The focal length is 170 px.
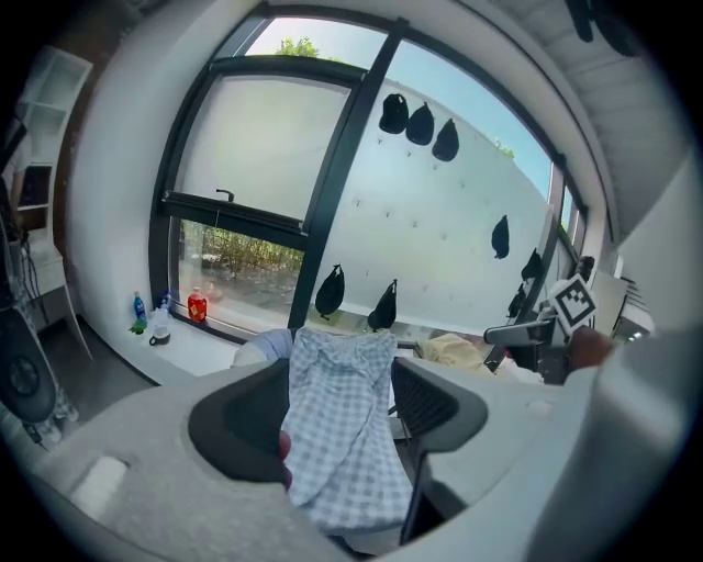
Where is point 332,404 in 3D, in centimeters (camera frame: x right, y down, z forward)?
(-2.7, 23.7, 27.1)

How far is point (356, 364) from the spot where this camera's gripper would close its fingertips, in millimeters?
315

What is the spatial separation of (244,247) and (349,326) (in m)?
0.700

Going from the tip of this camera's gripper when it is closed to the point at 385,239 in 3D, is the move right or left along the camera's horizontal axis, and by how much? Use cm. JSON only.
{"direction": "right", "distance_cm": 18.1}

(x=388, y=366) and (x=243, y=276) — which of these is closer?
(x=388, y=366)

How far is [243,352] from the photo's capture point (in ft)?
1.048

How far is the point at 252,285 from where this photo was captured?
81.2 centimetres

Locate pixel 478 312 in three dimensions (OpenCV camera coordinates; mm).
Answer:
(931, 234, 986)

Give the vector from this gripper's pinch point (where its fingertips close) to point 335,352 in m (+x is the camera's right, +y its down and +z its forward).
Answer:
(-0.035, 0.133, 0.288)

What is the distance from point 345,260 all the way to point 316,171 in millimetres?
425

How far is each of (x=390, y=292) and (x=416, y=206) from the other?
0.455m

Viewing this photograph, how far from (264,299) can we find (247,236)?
33.6cm

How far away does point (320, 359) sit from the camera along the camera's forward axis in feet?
1.234

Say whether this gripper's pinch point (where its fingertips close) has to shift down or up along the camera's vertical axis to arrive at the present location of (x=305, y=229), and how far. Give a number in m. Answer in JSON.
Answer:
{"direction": "up", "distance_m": 0.258}

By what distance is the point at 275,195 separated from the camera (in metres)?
0.657

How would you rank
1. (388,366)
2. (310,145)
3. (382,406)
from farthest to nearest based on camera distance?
(310,145)
(388,366)
(382,406)

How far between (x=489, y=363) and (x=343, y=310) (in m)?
1.355

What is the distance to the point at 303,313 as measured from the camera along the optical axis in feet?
2.509

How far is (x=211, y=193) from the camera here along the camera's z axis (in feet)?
2.024

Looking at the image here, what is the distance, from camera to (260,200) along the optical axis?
657mm

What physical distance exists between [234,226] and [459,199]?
112.9cm

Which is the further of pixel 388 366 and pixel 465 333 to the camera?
pixel 465 333

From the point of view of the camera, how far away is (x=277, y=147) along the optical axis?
1.943ft

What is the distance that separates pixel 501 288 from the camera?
0.947 m

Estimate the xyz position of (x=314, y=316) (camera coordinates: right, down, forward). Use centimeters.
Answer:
(-17.3, 20.5, 88.7)

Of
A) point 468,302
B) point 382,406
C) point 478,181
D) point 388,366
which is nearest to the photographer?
point 382,406

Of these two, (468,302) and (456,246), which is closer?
(456,246)
